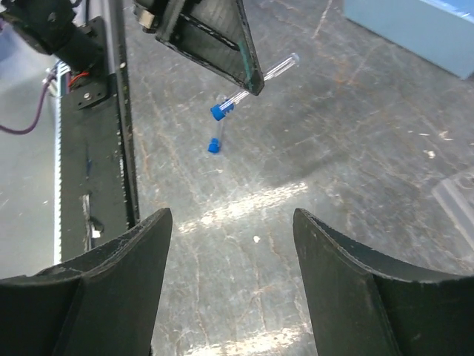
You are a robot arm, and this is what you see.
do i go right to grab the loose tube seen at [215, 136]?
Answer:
no
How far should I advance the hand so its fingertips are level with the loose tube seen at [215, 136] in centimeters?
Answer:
21.4 cm
